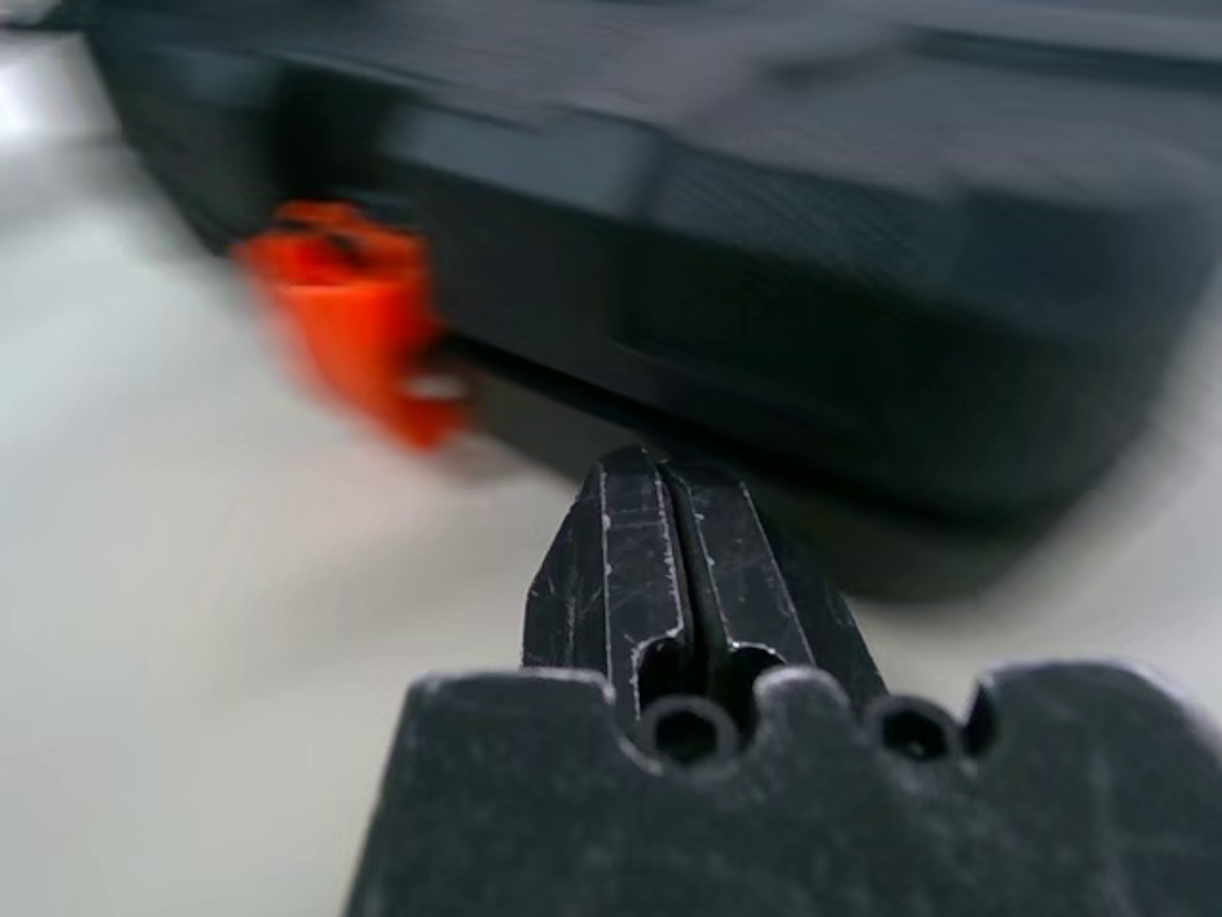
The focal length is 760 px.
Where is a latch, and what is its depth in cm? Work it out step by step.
Location: (352, 316)
Edge pixels: (306, 201), (433, 449)
Size in the image = √((433 − 306)² + (449 − 201)²) = 279 px
Actual size ≈ 4.6 cm
Distance from the camera = focal length × actual size / size in the image = 760 × 4.6 / 279 = 12.5 cm
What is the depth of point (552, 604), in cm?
6.8
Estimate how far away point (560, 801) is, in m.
0.048
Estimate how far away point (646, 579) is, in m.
0.067
